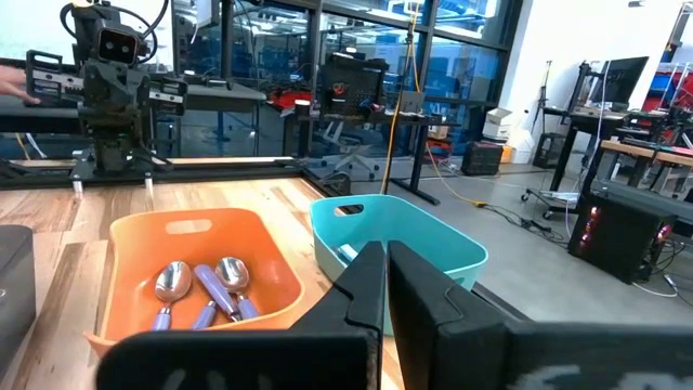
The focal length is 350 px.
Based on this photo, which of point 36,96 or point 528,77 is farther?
point 528,77

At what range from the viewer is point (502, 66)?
520.2 centimetres

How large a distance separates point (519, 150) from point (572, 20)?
1915 millimetres

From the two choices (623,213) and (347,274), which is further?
(623,213)

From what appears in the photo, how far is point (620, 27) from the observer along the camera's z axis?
4456 millimetres

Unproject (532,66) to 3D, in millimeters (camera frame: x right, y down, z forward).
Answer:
(2543, -1840, 4978)

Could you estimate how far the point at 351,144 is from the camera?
414.9 cm

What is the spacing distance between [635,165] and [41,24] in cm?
400.5

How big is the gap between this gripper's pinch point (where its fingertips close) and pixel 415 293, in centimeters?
3.8

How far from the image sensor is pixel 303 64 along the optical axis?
3.891m

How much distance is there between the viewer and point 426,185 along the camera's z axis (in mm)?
3913

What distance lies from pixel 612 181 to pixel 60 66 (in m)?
3.172

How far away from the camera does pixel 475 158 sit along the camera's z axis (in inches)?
180.88

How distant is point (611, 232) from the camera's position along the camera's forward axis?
95.26 inches

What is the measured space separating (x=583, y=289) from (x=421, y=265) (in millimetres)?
2577

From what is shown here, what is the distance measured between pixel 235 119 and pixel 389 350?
409.8 centimetres

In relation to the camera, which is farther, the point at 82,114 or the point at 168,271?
the point at 82,114

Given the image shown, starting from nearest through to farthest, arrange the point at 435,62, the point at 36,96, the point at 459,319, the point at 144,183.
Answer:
the point at 459,319, the point at 36,96, the point at 144,183, the point at 435,62

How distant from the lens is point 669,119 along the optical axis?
2.825m

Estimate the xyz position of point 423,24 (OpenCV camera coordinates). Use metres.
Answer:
(0.894, -2.175, 4.447)

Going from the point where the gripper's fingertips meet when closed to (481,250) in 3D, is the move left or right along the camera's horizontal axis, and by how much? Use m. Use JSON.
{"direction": "right", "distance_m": 0.129}

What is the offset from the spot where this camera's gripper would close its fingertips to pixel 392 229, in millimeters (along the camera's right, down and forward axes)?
(46, 29, 401)

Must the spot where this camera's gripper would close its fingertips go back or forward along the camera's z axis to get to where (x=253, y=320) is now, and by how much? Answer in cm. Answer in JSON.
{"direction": "forward", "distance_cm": 13.0}

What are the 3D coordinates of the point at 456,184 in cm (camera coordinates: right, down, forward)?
(119.6, -13.1, 409.2)

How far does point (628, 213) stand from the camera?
232.6 centimetres

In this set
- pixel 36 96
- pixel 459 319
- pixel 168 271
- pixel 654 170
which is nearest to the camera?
pixel 459 319

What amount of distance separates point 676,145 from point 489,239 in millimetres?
1585
